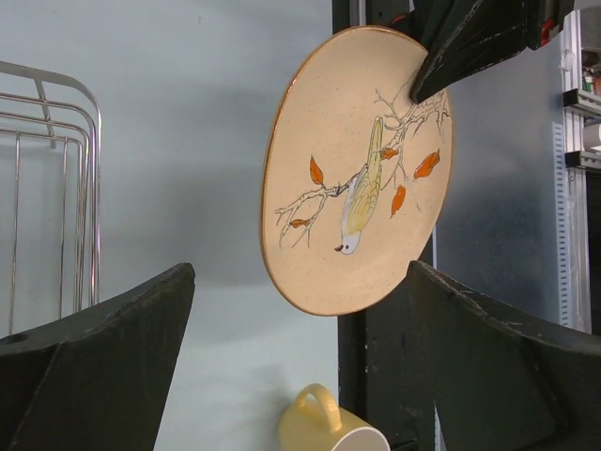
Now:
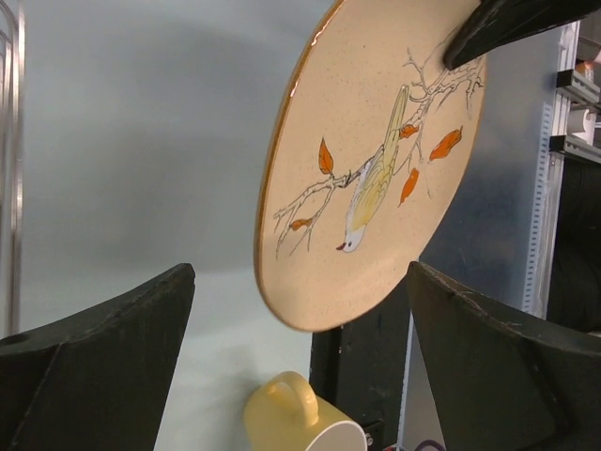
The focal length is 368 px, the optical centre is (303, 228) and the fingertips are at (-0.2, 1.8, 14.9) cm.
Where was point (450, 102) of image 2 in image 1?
[424, 130]
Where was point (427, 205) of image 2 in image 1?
[418, 217]
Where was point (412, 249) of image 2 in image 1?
[408, 256]
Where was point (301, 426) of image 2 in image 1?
[326, 432]
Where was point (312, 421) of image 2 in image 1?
[335, 427]
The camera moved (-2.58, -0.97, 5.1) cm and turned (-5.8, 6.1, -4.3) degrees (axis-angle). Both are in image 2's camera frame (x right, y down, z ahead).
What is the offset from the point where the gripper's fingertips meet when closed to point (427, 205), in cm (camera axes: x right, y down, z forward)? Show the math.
In image 1: (418, 217)
Lens distortion: small
Without the rotation = (418, 217) rotated by (5.8, -6.1, 4.3) degrees = (379, 187)
Shift in x = 379 - 427 = -48 px
Pixels from centre = 379 - 303 = 76 px
Depth = (focal length * move right - pixels from centre * move ahead) / shift = (368 * (-2.58) - 76 * 5.1) / (-48) = (-949.44 - 387.6) / (-48) = -1337.04 / (-48) = 27.9 cm
Right of the camera = (x - centre x) * depth / focal length = (427 - 303) * 27.9 / 368 = 9.4 cm
Down from the camera = (y - centre y) * depth / focal length = (205 - 228) * 27.9 / 368 = -1.7 cm
Offset = (right, down, depth) - fingertips = (9.4, -1.7, 27.9) - (-0.2, 1.8, 14.9) = (9.6, -3.5, 13.0) cm
Between the fingers? no
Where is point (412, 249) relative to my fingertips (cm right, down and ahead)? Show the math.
In image 1: (408, 256)
Lens distortion: small
Without the rotation = (408, 256) rotated by (5.8, -6.1, 4.3) degrees = (366, 225)
Shift in x = 366 - 412 = -46 px
Pixels from centre = 366 - 303 = 63 px
Depth = (focal length * move right - pixels from centre * move ahead) / shift = (368 * (-2.58) - 63 * 5.1) / (-46) = (-949.44 - 321.3) / (-46) = -1270.74 / (-46) = 27.6 cm
Right of the camera = (x - centre x) * depth / focal length = (412 - 303) * 27.6 / 368 = 8.2 cm
Down from the camera = (y - centre y) * depth / focal length = (249 - 228) * 27.6 / 368 = 1.6 cm
Offset = (right, down, depth) - fingertips = (8.2, 1.6, 27.6) - (-0.2, 1.8, 14.9) = (8.4, -0.2, 12.7) cm
Between the fingers? no
